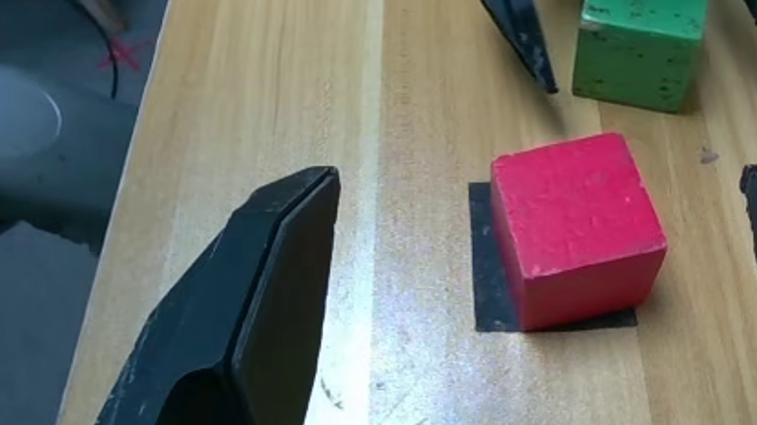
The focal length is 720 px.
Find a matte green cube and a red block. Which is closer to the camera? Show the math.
Matte green cube: pixel (644, 13), depth: about 24.3 cm
Red block: pixel (575, 219), depth: about 19.8 cm
Compare the depths: 19.8 < 24.3
Closer to the camera: red block
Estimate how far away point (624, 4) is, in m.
0.245
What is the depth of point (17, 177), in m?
0.431
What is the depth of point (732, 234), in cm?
23.4
